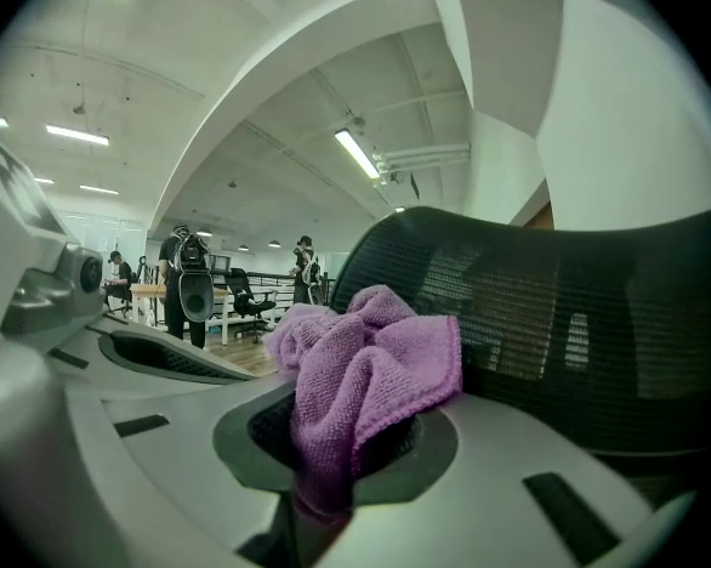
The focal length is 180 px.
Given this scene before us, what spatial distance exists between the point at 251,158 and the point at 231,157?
0.400 m

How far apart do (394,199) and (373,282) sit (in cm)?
405.4

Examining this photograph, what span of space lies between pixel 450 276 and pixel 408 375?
2.63 inches

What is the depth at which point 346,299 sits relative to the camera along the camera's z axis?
12.1cm

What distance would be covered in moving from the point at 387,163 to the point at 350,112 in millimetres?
890

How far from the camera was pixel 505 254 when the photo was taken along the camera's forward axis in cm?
9.7

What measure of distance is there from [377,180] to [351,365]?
3.414 metres

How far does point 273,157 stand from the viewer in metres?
2.723

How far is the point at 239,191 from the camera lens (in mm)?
3480

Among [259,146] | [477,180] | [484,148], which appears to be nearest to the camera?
[484,148]

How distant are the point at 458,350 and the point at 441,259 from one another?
5.8 cm

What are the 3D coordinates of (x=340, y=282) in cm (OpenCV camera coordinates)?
(-1.0, -0.1, 12.4)

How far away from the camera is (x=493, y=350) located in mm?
82

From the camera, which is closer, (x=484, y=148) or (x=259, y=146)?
(x=484, y=148)

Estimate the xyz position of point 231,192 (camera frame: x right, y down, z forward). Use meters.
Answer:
(-2.903, -2.168, 3.455)

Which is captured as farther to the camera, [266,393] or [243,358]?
[243,358]

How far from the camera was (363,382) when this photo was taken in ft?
0.235

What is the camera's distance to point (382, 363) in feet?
0.238

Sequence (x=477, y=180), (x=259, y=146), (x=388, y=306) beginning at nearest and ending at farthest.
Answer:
1. (x=388, y=306)
2. (x=477, y=180)
3. (x=259, y=146)

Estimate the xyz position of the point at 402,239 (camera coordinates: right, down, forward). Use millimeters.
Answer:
(32, -30, 120)

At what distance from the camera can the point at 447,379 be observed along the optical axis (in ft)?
0.222

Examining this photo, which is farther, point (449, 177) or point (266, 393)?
point (449, 177)

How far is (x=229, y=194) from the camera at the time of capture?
353.4 centimetres
